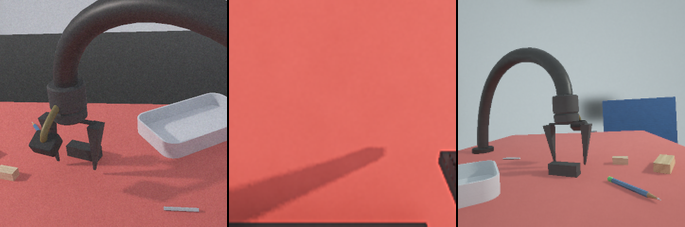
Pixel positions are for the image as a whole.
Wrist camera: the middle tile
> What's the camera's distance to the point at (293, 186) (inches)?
Estimated at 5.1in.
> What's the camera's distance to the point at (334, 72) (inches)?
Estimated at 4.3in.
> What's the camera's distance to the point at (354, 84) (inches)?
Estimated at 4.4in.
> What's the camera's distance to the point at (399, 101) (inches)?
Estimated at 4.6in.
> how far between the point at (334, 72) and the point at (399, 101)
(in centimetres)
About 2.2cm, straight-line.
